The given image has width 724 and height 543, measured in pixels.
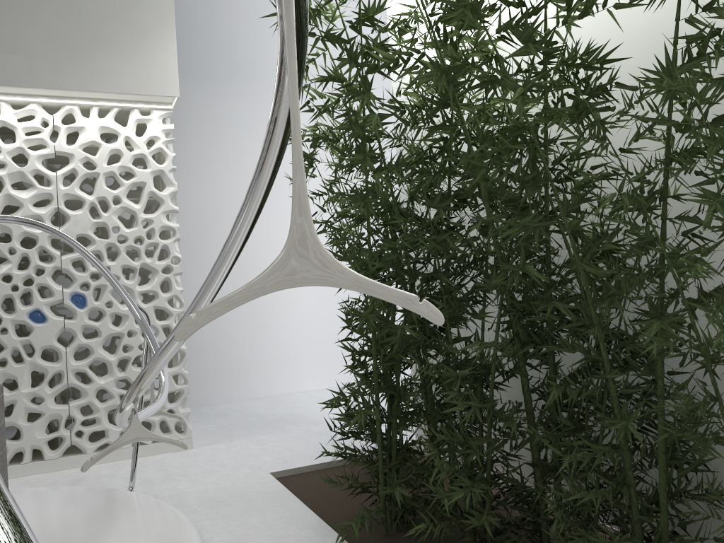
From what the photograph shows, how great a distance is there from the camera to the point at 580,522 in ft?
8.98

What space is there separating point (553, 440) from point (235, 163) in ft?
21.1

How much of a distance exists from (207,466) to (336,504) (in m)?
1.45

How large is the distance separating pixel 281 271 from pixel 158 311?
20.0 ft

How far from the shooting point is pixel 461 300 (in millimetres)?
3294

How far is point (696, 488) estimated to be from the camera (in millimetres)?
2590

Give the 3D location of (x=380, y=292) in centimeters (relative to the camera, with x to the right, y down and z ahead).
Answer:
(3, 3, 95)

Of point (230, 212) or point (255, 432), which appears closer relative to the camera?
point (255, 432)

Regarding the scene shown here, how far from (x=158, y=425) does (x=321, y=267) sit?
5.18 metres

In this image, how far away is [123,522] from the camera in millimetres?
3512

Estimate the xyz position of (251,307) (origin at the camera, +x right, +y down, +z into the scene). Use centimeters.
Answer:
(-146, 47, 830)

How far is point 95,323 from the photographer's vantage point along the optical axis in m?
5.45

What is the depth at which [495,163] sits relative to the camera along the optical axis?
2475 millimetres

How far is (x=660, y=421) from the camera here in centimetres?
250

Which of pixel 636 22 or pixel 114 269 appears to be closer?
pixel 636 22

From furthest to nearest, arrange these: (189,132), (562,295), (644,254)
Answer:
(189,132) > (562,295) > (644,254)

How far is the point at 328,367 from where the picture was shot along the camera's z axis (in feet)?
28.6

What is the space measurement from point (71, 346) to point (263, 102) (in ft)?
14.6

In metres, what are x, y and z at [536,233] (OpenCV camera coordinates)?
(0.76, -0.16, 2.72)

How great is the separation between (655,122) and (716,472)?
178cm

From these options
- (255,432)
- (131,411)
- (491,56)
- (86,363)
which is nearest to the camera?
(131,411)

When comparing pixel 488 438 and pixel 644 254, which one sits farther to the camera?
pixel 488 438

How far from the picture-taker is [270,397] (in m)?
8.18
